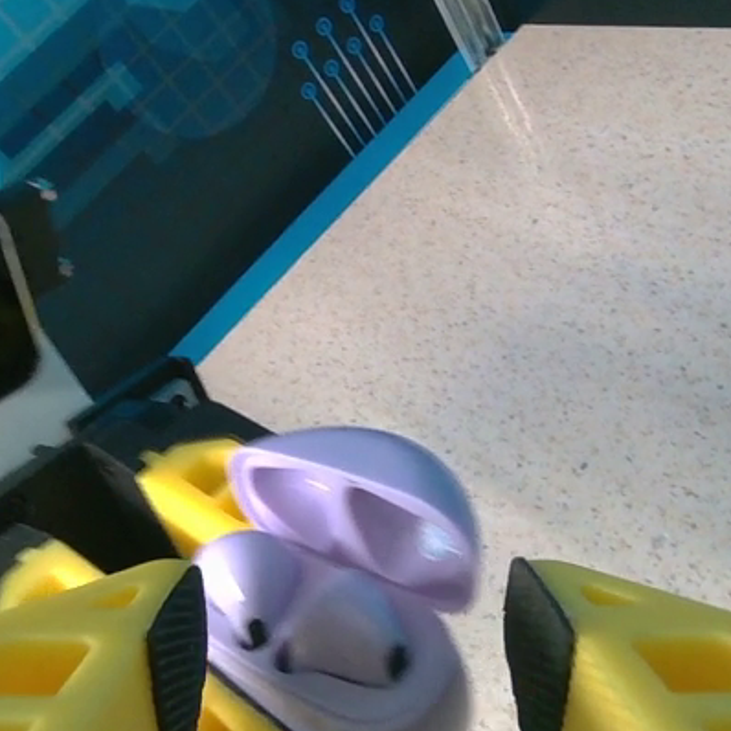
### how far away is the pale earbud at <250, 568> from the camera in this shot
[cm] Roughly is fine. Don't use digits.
Ten centimetres

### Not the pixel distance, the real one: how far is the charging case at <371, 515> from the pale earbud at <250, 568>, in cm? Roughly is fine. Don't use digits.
Two centimetres

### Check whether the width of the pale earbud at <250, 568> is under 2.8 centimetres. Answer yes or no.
Yes

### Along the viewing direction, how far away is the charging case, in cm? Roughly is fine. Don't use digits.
Eleven centimetres

